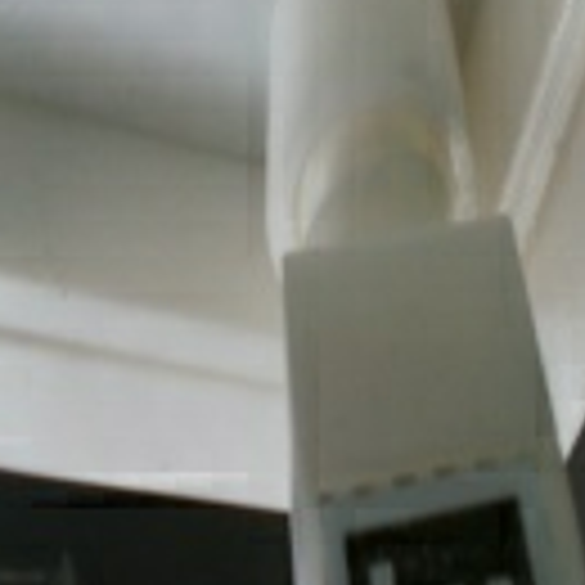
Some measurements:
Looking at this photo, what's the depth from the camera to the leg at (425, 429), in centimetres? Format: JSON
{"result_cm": 8.3}
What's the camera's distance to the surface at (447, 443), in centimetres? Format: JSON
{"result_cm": 8.2}
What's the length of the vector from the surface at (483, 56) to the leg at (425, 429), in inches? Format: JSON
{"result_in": 2.0}
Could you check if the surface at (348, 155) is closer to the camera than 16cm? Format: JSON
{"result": true}
